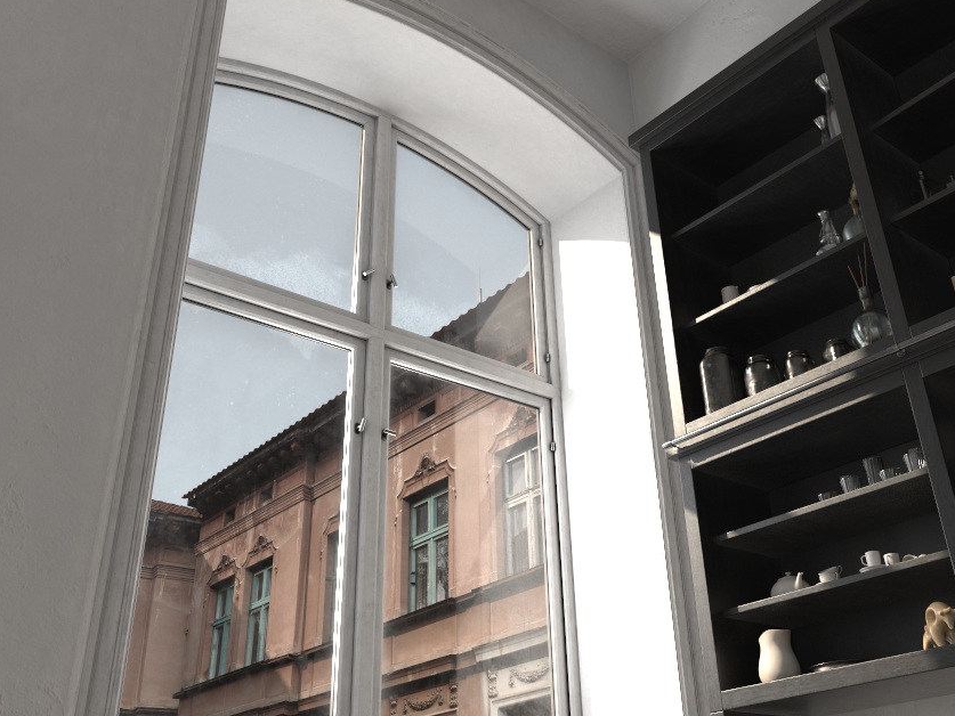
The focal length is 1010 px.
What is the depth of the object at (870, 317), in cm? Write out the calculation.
Endpoints: (863, 242), (890, 335)
Physical size: about 28.0 cm
Apparent size = sqrt((890 - 863)^2 + (335 - 242)^2) = 97 px
Depth = focal length * physical size / apparent size = 1010 * 28.0 / 97 = 291.5 cm
